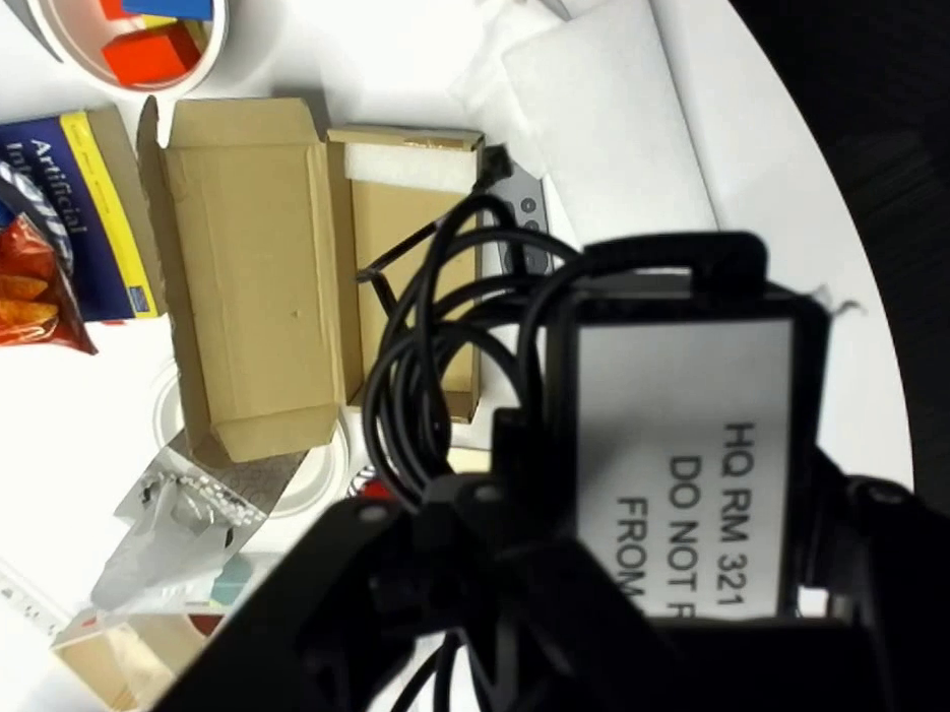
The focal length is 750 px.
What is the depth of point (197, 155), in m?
0.58
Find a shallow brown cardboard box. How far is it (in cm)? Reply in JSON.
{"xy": [266, 227], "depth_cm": 61.4}
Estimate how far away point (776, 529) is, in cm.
14.1
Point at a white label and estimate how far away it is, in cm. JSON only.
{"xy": [686, 384], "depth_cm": 13.5}
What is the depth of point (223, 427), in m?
0.69
